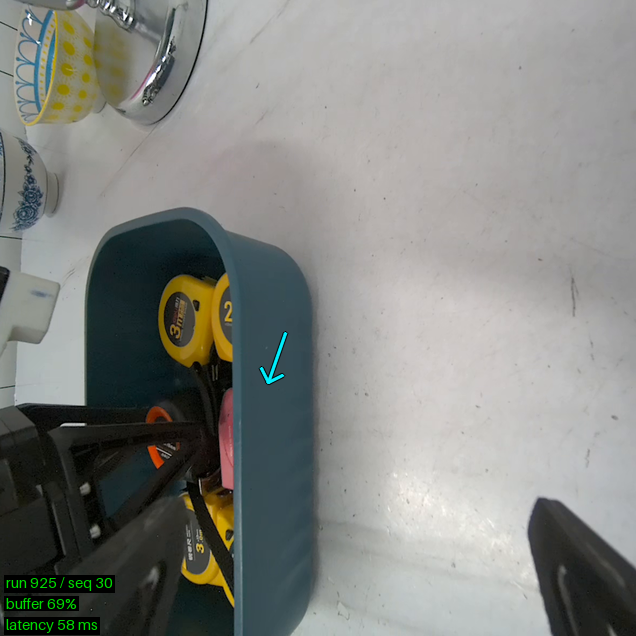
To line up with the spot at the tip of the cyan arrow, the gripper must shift left.
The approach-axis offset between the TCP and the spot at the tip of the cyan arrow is 82 millimetres.
